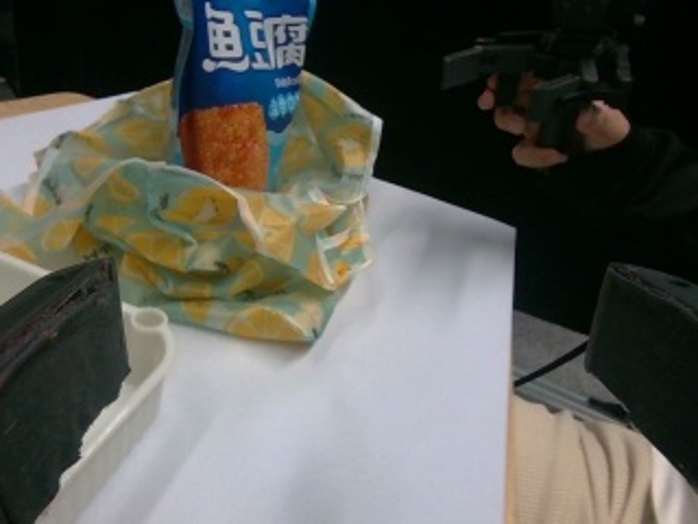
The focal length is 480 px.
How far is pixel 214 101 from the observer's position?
0.28 metres

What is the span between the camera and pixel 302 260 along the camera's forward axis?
0.861 ft

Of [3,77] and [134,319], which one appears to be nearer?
[134,319]

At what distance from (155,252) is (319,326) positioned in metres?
0.10

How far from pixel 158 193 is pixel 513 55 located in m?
0.31

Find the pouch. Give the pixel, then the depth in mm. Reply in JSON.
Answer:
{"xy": [199, 239], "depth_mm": 257}

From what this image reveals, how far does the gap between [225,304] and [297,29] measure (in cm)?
21.5

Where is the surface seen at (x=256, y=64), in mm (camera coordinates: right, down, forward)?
(-62, -131, 309)

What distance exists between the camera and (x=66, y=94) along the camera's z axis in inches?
23.43

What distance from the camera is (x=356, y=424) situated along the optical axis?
0.24m

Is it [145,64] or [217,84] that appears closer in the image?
[217,84]

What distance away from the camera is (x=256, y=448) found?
214 mm

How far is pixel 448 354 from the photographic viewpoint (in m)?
0.31

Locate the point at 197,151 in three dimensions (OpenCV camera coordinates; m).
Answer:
(-0.096, -0.070, 0.293)

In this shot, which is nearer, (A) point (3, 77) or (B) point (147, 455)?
(B) point (147, 455)

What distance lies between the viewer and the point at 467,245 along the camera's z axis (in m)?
0.47

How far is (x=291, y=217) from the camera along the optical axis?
0.26 m

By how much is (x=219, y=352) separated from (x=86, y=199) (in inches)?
4.25
